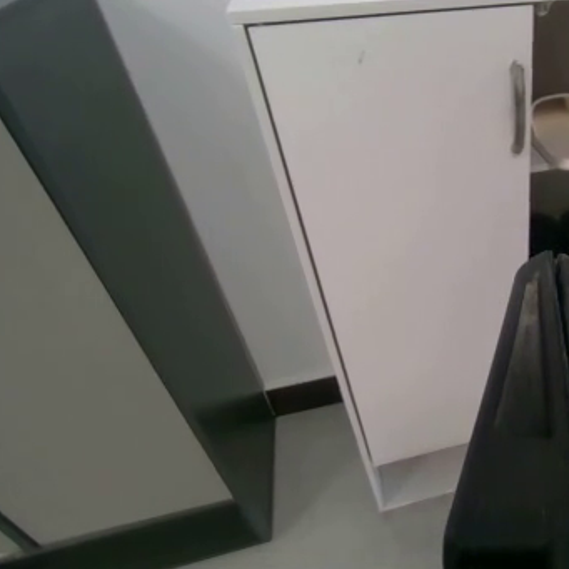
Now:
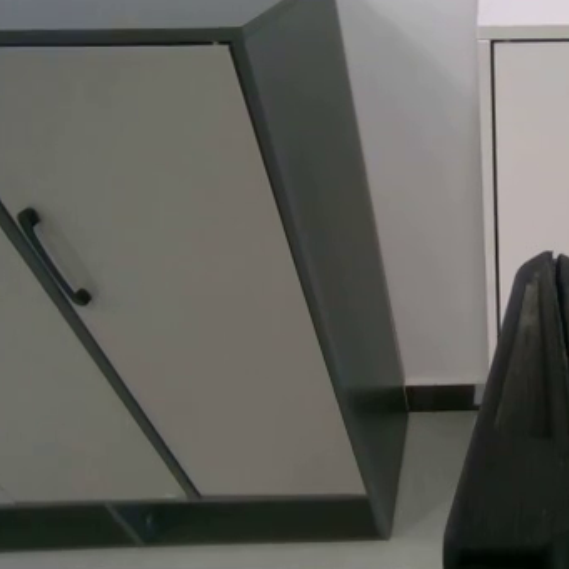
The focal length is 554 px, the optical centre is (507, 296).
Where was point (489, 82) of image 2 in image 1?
[249, 65]
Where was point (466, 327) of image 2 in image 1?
[316, 321]
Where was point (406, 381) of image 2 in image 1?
[265, 386]
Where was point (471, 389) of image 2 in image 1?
[334, 381]
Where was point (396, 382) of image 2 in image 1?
[254, 389]
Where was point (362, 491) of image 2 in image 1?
[228, 497]
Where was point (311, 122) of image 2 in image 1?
[86, 127]
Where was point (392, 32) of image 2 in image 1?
[170, 33]
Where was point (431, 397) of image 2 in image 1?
[295, 398]
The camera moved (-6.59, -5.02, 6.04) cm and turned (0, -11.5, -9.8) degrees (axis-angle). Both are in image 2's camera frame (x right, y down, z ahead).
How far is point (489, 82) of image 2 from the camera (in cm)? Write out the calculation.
Match in image 1: (249, 65)
Lens distortion: small
With the camera's turn undone = (249, 65) rotated by (0, 11.5, 9.8) degrees = (413, 50)
Disparity in x = 413 - 489 = -76 px
Pixels from centre = 413 - 507 = -94 px
Depth = (focal length * move right - pixels from centre * move ahead) / disparity = (554 * (-6.59) - (-94) * 6.04) / (-76) = (-3650.86 - (-567.76)) / (-76) = -3083.1 / (-76) = 40.6 cm
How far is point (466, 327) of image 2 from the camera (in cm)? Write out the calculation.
Match in image 1: (316, 321)
Lens distortion: small
With the camera's turn undone = (316, 321) rotated by (0, 11.5, 9.8) degrees = (432, 298)
Disparity in x = 432 - 466 = -34 px
Pixels from centre = 432 - 507 = -75 px
Depth = (focal length * move right - pixels from centre * move ahead) / disparity = (554 * (-6.59) - (-75) * 6.04) / (-34) = (-3650.86 - (-453)) / (-34) = -3197.86 / (-34) = 94.1 cm
